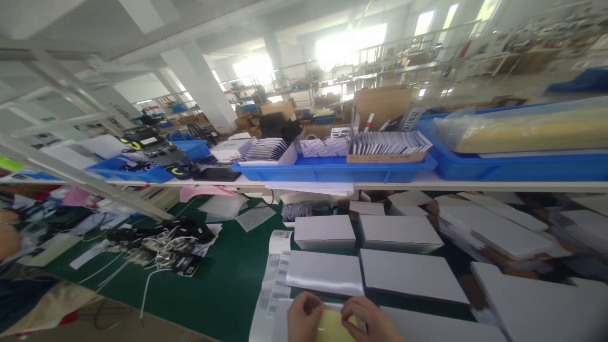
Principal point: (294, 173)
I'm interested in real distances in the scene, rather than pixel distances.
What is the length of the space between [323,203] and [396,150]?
64.1 cm

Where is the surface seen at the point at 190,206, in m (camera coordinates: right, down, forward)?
(-0.761, 0.319, 1.108)

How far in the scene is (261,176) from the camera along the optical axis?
0.401 meters

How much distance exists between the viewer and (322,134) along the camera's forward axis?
1.646 feet

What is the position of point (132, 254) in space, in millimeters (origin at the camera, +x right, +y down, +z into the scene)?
(-799, 532, 743)

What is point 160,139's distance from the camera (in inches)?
17.16

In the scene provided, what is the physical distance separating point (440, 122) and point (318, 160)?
315mm

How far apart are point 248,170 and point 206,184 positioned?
8.63 inches

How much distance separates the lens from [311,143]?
1.415 feet

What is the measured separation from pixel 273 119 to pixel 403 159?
15.57 inches

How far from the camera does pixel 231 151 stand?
1.644ft

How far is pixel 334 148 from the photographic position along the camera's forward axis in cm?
43.1

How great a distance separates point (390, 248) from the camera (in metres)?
0.524

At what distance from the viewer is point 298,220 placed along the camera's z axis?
630 millimetres

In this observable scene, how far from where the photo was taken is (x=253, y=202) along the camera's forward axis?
3.243ft

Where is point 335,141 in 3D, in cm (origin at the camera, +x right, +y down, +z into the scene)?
(11.3, -11.6, 41.4)
